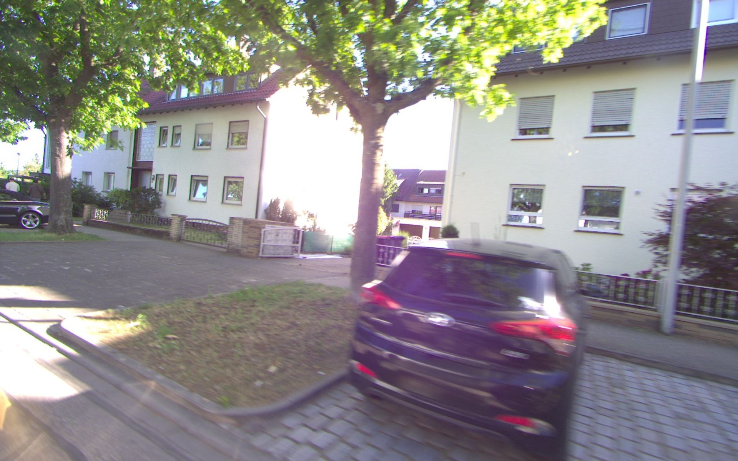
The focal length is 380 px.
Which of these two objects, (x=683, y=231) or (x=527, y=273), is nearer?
(x=527, y=273)

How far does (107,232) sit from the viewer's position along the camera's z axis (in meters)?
15.0

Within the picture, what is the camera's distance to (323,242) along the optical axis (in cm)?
1582

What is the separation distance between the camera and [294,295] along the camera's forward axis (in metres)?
6.62

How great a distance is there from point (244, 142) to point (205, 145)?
2.76 metres

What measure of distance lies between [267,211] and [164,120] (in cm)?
1019

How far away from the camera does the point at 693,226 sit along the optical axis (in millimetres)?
7339

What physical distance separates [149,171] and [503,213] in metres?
22.0

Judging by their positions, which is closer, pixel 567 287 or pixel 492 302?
pixel 492 302

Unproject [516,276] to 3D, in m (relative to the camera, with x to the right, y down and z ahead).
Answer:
(1.02, 0.24, 2.67)

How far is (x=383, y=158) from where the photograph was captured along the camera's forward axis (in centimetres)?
600

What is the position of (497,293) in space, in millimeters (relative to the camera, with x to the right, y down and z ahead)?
(902, 362, 2697)

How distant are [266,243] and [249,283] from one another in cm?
440

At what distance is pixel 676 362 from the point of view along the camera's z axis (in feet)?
16.2

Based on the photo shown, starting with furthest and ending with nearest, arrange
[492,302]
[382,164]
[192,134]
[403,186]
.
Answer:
1. [403,186]
2. [192,134]
3. [382,164]
4. [492,302]

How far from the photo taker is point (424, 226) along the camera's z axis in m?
33.2

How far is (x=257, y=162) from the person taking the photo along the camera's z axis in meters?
18.9

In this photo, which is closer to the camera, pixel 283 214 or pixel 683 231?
pixel 683 231

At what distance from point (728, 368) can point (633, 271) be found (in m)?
6.65

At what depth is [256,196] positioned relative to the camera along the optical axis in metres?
18.9

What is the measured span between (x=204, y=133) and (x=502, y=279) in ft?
72.2

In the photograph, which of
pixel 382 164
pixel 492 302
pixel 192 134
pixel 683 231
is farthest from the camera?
pixel 192 134

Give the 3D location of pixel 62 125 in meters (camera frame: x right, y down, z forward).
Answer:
(-9.41, -3.39, 11.58)
